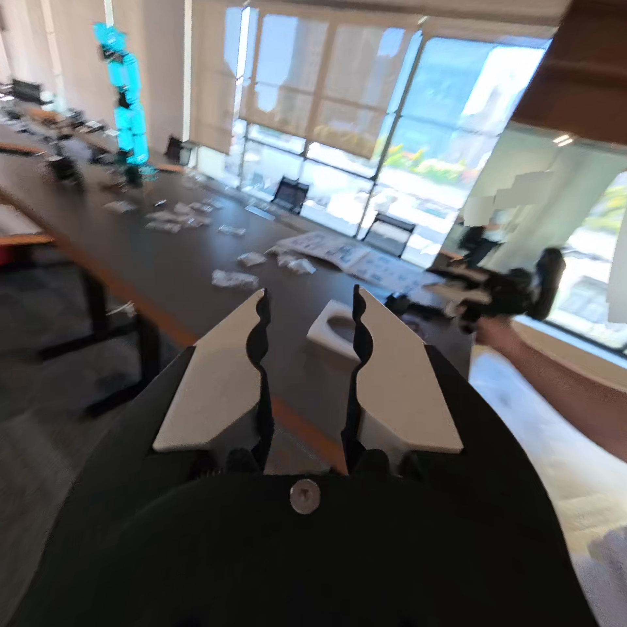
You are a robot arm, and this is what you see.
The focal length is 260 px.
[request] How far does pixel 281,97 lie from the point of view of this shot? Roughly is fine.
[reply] About 389 cm from the camera.
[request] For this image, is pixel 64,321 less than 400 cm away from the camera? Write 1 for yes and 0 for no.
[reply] 1
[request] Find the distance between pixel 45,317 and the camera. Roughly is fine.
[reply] Close to 161 cm.
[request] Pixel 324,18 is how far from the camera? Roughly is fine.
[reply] That's 328 cm.
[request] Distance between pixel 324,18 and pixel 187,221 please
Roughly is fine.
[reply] Roughly 437 cm in a straight line.
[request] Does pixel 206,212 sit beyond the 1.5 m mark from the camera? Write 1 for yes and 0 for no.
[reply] 0
